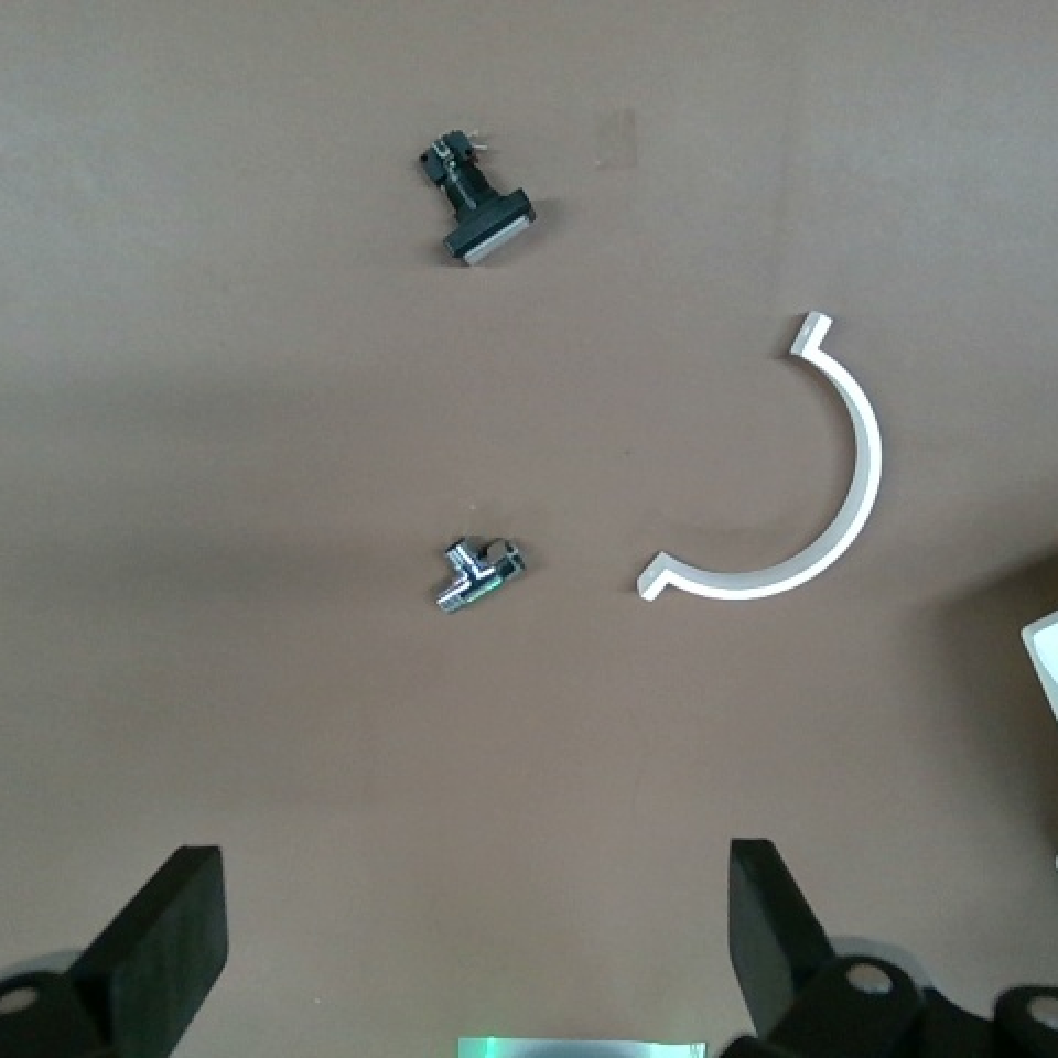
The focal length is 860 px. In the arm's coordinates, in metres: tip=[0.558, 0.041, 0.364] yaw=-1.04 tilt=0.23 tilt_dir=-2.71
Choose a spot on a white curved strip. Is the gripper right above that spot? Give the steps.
White curved strip: at (668, 571)
Spot straight below the gripper: (531, 450)
Error right in the image ≈ 0.083 m
Error up in the image ≈ -0.072 m
Image right, in the arm's axes = (cos(yaw), sin(yaw)) = (cos(-1.04), sin(-1.04)) = (0.506, -0.862)
Image up, in the arm's axes = (-sin(yaw), cos(yaw)) = (0.862, 0.506)
Move = error right × image right + error up × image up = 0.083 × (0.506, -0.862) + (-0.072) × (0.862, 0.506) = (-0.020, -0.108) m
New position = tip + move = (0.558, 0.041) + (-0.020, -0.108) = (0.538, -0.067) m
Distance to move = √((-0.020)² + (-0.108)²) = 0.110 m
Lined up (within 0.02 m)? 0.110 ≥ 0.02, so no
